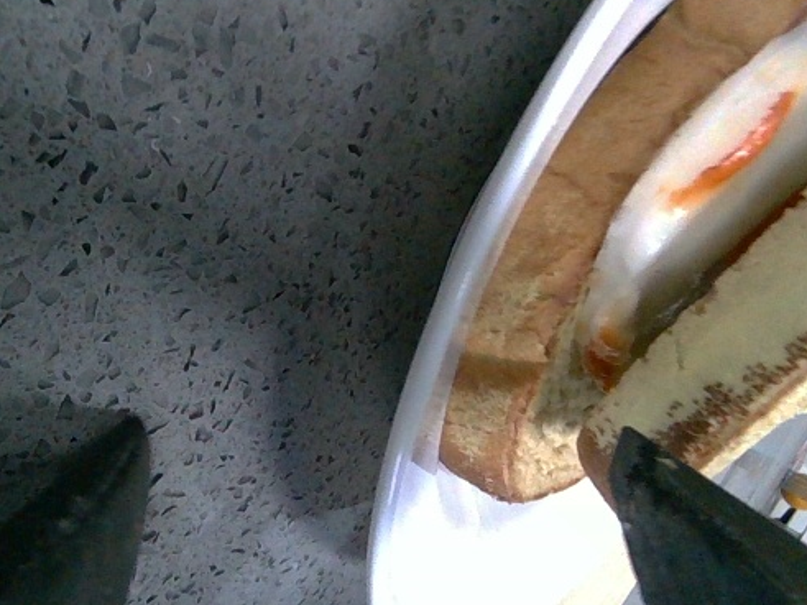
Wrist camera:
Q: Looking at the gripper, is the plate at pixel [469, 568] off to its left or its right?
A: right
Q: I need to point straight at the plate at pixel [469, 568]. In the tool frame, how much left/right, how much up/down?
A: 30mm right, 65mm down
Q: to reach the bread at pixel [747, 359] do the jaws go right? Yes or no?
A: yes
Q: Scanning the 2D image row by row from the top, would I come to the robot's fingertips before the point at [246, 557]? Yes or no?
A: yes
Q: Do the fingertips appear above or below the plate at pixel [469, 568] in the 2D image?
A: above
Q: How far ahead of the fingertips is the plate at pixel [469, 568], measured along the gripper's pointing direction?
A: roughly 34mm
